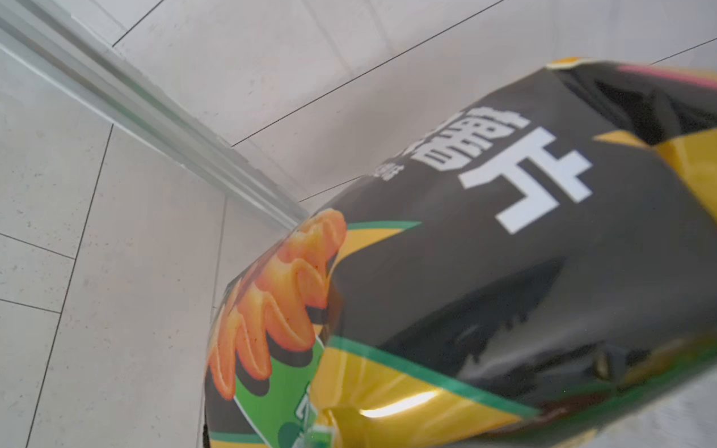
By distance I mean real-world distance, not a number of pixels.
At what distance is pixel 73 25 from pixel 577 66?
1.042 feet

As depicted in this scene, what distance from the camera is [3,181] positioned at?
8.32 inches

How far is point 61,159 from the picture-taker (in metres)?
0.242

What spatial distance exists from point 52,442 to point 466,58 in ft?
1.367

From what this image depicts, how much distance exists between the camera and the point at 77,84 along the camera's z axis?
0.261m

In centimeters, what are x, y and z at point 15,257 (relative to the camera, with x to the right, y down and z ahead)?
(-20.7, 1.8, 20.7)

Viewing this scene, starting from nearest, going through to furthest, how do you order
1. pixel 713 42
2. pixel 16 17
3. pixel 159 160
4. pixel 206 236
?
pixel 16 17 → pixel 159 160 → pixel 206 236 → pixel 713 42

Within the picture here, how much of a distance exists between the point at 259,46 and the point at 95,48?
0.126 meters

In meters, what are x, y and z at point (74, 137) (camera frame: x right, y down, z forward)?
(-0.200, -0.057, 0.251)

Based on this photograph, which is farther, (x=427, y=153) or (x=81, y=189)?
(x=81, y=189)

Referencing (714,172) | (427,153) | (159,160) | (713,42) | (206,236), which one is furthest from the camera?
(713,42)

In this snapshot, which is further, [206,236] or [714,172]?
[206,236]

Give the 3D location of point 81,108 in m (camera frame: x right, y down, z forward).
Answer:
(-0.198, -0.077, 0.257)

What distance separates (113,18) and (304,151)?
0.211 meters

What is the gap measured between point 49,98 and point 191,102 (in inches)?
5.50

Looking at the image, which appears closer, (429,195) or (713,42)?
(429,195)

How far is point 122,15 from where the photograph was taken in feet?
0.939

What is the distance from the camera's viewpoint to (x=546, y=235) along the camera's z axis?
0.074 metres

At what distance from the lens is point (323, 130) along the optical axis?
42.0 centimetres

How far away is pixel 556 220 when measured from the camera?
7.5cm

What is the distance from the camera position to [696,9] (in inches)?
13.09

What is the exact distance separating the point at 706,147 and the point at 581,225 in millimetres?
24

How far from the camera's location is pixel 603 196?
75mm
